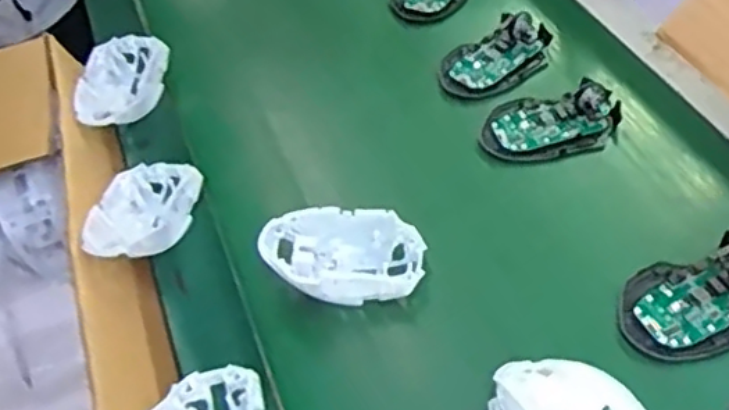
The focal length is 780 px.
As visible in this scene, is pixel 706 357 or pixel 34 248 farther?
pixel 34 248

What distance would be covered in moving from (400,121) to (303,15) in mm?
218

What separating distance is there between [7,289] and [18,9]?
1.845 ft

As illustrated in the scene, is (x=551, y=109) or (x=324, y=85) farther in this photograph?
(x=324, y=85)

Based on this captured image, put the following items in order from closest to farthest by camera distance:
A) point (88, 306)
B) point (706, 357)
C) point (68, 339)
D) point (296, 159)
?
1. point (706, 357)
2. point (88, 306)
3. point (68, 339)
4. point (296, 159)

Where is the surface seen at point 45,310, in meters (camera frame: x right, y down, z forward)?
(-0.253, 0.083, 0.634)

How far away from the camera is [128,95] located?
2.378 ft

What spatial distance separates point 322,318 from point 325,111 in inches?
8.77

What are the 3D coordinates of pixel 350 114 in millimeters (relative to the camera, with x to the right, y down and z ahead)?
(-12, -81, 701)

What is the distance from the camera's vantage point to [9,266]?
2.189 feet

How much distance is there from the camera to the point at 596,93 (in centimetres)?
64.0

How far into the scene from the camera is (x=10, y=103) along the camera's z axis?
81.1 centimetres

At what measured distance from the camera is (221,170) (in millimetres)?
715

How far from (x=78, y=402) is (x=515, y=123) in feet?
1.30

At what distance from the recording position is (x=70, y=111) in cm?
68.2

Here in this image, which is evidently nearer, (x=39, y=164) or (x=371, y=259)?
(x=371, y=259)

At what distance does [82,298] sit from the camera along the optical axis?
0.55 m

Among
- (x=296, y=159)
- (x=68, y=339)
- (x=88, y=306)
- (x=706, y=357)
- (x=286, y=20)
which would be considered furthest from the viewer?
(x=286, y=20)

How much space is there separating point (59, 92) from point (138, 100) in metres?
0.07

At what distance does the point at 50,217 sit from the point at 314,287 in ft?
0.85

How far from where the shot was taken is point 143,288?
60.7 centimetres

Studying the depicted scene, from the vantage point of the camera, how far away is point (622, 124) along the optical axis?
0.63m

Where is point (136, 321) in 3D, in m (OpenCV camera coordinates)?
(-0.169, 0.086, 0.591)
